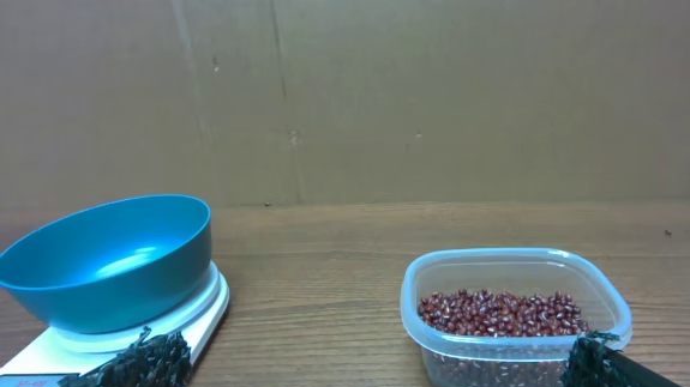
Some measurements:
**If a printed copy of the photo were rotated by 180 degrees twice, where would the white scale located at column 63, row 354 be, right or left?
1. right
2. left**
2. left

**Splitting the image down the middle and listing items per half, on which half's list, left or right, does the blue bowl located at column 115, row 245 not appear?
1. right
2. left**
1. right

